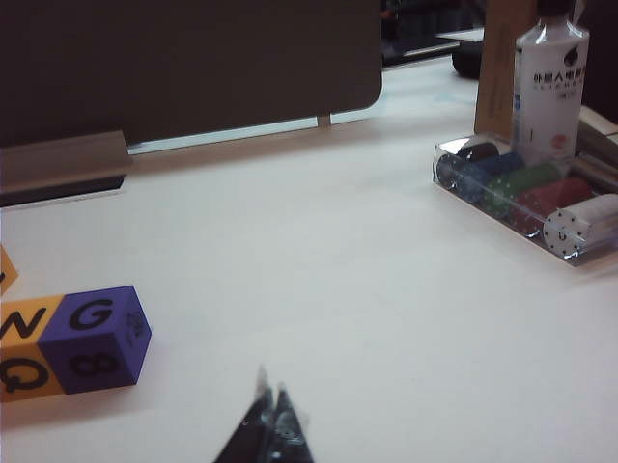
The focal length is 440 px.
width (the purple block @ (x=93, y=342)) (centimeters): 8
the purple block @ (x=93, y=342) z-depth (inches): 11
